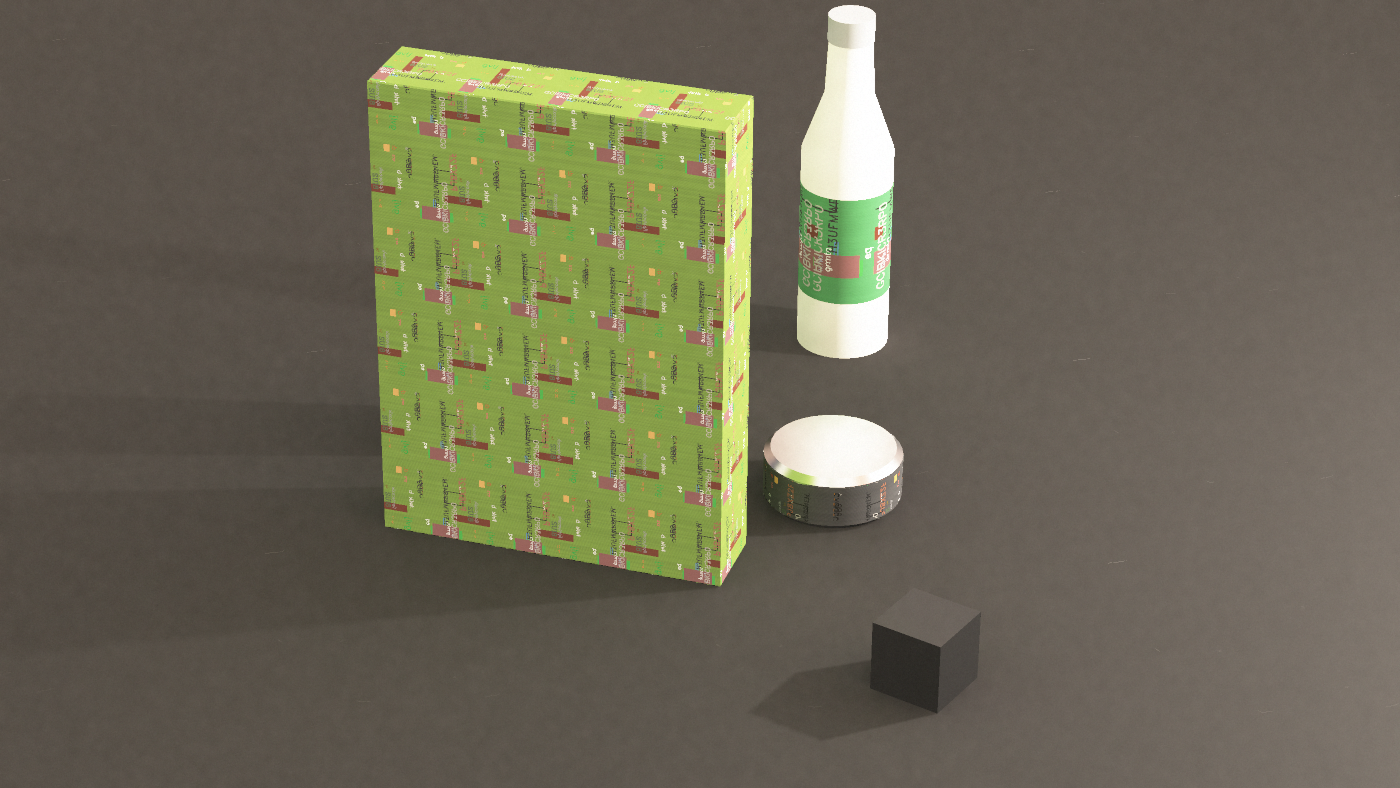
- closer one? the cube @ [925, 650] / the bottle @ [846, 201]
a: the bottle
b: the cube
- b
- Is the point at [1242, 644] nearer the camera than the point at [1357, 194] is?
a: Yes
b: No
- a
- Of the box @ [563, 310] and the point at [521, 54], which is a longer way from the camera?
a: the box @ [563, 310]
b: the point at [521, 54]
- b
